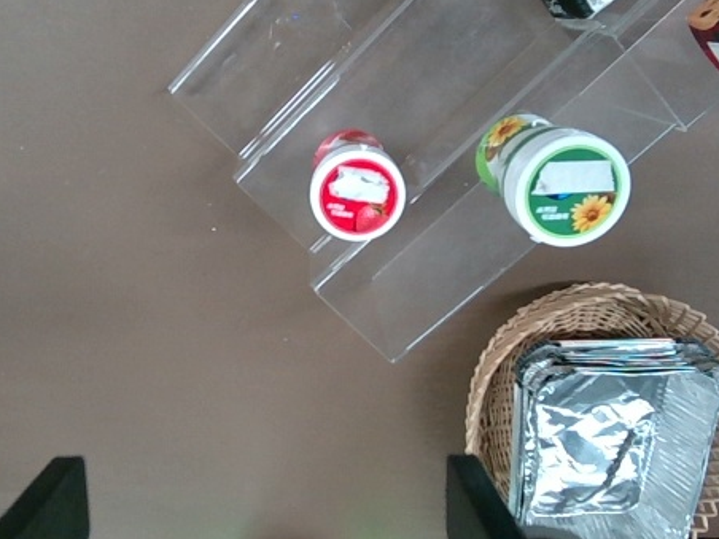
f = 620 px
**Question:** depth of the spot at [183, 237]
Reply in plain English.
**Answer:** The spot at [183, 237] lies at roughly 52.8 cm from the camera.

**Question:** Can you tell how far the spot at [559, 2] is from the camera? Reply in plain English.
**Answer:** The camera is separated from the spot at [559, 2] by 36.5 cm.

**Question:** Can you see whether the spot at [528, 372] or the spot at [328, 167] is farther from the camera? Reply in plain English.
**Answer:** Measured from the camera, the farther of the spot at [528, 372] and the spot at [328, 167] is the spot at [528, 372].

